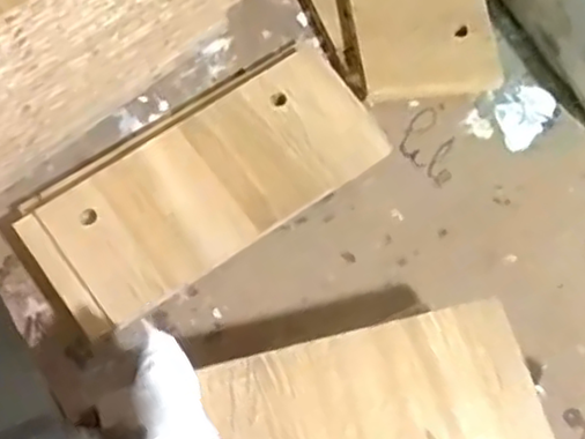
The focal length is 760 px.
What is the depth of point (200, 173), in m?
0.609
